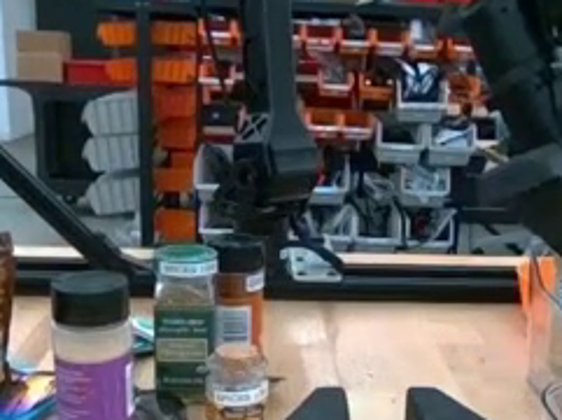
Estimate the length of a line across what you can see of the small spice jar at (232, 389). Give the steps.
Real size ≈ 3.8 cm
Edges: (206, 389), (267, 389)
Size in pixels = 267 - 206 = 61 px
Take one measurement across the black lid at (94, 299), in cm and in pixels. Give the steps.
Real size ≈ 4.1 cm
Edges: (52, 299), (127, 299)
Size in pixels = 127 - 52 = 75 px
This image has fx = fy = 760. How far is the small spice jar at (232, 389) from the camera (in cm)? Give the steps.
Depth = focal length * real size / size in pixels = 760 * 3.8 / 61 = 47.3 cm
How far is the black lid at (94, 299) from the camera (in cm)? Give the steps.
Depth = focal length * real size / size in pixels = 760 * 4.1 / 75 = 41.5 cm
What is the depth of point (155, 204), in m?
2.599
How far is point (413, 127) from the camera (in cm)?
226.1
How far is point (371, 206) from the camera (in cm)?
237.9
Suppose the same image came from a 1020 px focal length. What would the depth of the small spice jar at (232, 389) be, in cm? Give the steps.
Depth = focal length * real size / size in pixels = 1020 * 3.8 / 61 = 63.5 cm
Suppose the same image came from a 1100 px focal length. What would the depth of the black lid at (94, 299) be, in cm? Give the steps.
Depth = focal length * real size / size in pixels = 1100 * 4.1 / 75 = 60.1 cm
